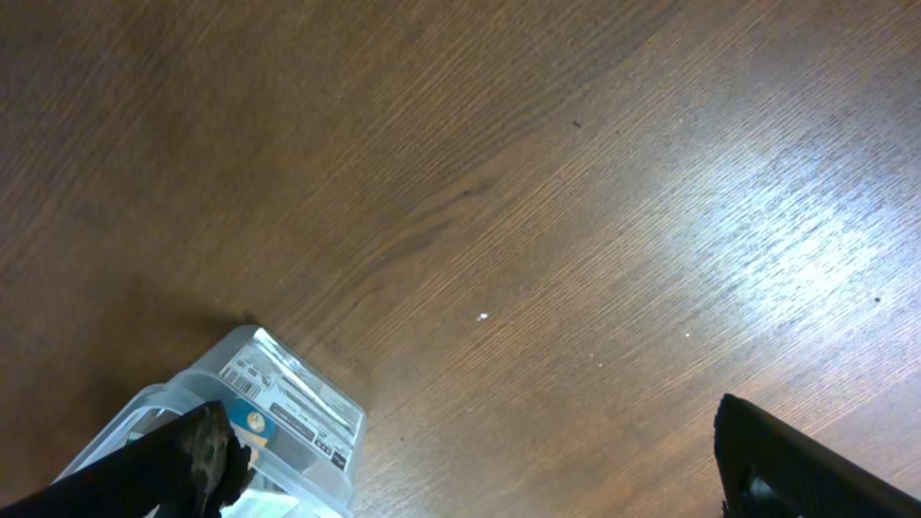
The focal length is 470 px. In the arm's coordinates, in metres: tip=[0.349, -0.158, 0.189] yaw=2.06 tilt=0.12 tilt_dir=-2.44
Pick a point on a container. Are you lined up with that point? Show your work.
Container: pixel (298, 422)
Going straight down, the gripper lands at: (466, 215)
Error right in the picture ≈ -0.095 m
Error up in the picture ≈ -0.111 m
Picture right, in the arm's axes = (cos(yaw), sin(yaw)) = (cos(2.06), sin(2.06)) = (-0.470, 0.883)
Picture up, in the arm's axes = (-sin(yaw), cos(yaw)) = (-0.883, -0.470)
Move = error right × picture right + error up × picture up = -0.095 × (-0.470, 0.883) + (-0.111) × (-0.883, -0.470) = (0.143, -0.032) m
Target = tip + move = (0.349, -0.158) + (0.143, -0.032) = (0.492, -0.190) m
Length of the move = √(0.143² + (-0.032)²) = 0.147 m
Lined up (within 0.02 m)? 0.147 ≥ 0.02, so no
